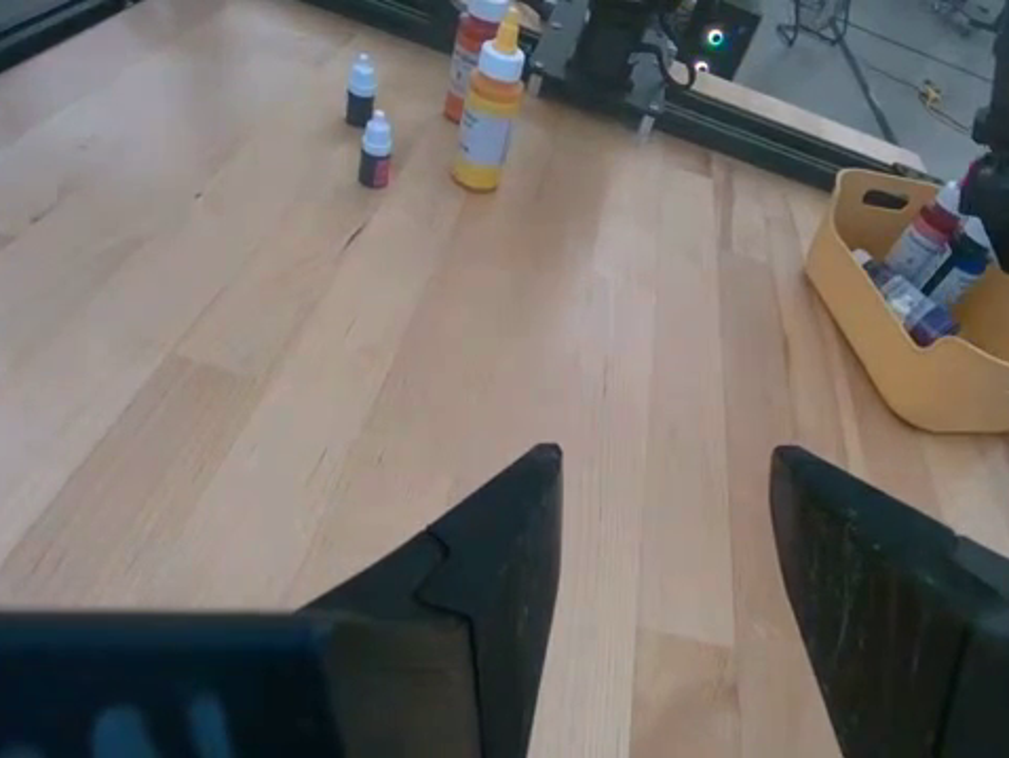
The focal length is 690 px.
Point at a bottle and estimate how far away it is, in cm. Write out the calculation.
Location: (497, 81)
Opposite edges: (469, 94), (520, 106)
Apparent size = √((520 - 469)² + (106 - 94)²) = 52 px
Physical size ≈ 3.3 cm
Depth = focal length × physical size / apparent size = 690 × 3.3 / 52 = 43.8 cm
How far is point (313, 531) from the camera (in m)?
0.274
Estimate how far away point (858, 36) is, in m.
3.778
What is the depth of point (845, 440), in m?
0.412
